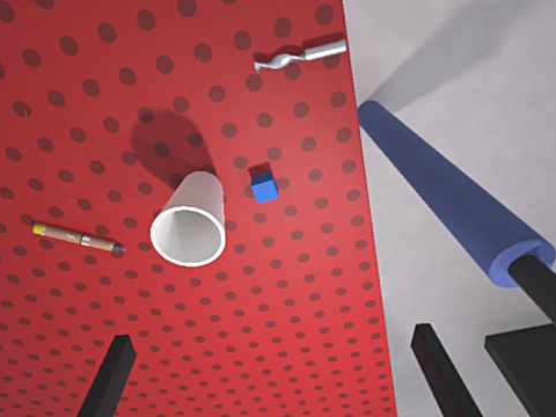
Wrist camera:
Horizontal and vertical move so the jaws point at the spot at pixel column 173, row 72?
9.4 cm left, then 5.6 cm up

hmm, the drill bit... left of my hand or right?
Right

Can you confirm the jaws are lined up with the block to within 4 cm?
No

What's the left-right separation from the fingertips to the cup?
8.6 cm left

